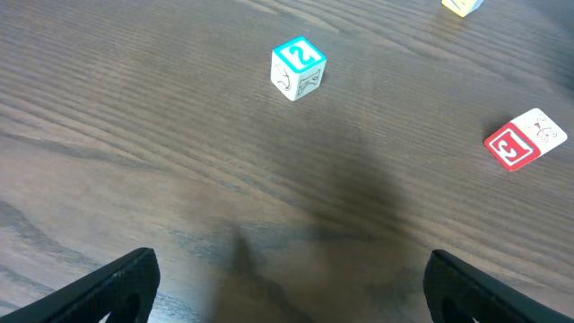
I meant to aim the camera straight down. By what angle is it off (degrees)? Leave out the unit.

28

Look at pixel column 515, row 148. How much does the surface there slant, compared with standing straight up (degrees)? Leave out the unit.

1

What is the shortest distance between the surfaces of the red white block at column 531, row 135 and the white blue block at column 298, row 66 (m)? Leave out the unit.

0.13

